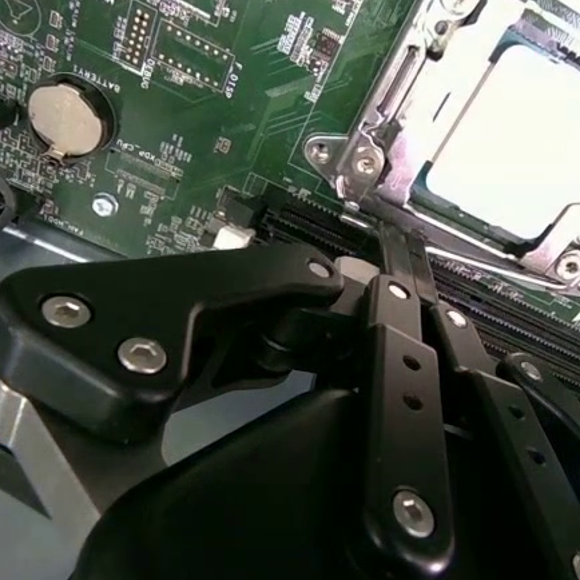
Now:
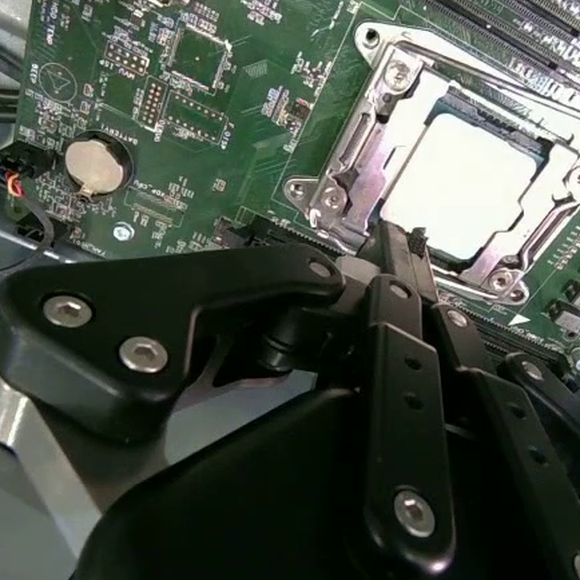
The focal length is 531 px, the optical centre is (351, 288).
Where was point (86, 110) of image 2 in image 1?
[53, 46]
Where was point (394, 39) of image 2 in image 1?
out of view
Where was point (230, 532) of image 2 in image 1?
on the gripper
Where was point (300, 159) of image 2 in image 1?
[325, 111]
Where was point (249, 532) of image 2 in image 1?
on the gripper
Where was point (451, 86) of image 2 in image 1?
[527, 8]
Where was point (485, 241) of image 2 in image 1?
[556, 216]
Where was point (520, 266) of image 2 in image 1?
out of view
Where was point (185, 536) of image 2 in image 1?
on the gripper
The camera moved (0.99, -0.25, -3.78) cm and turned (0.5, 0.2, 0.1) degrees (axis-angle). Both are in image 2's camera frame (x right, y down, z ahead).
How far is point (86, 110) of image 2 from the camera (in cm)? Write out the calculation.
Match in image 1: (53, 46)
Lens distortion: small
Corrected for the turn = (53, 46) rotated by (-0.5, -0.2, -0.1) degrees = (51, 52)
Shift in y = 52 − 110 = -58 px
Pixels from centre = 52 − 288 = -236 px
Depth = (focal length × move down − pixels from centre × move ahead) / shift = (531 × (-0.25) − (-236) × (-3.78)) / (-58) = (-132.75 − 892.08) / (-58) = -1024.83 / (-58) = 17.7 cm
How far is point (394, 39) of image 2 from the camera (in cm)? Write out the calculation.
Match in image 1: out of view, so can't triangulate
Estimated depth ≈ 15.8 cm
